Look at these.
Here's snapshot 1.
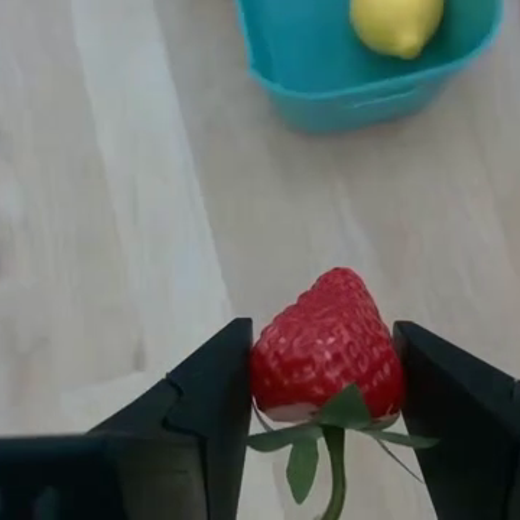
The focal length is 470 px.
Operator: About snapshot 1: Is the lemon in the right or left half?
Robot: right
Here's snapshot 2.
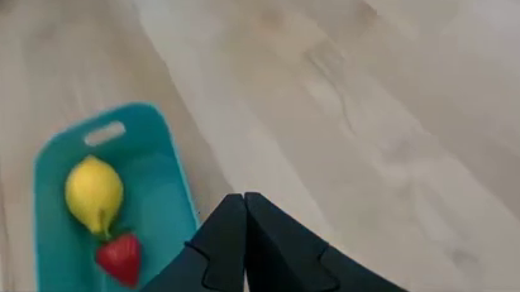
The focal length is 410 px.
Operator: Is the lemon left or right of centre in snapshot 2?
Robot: left
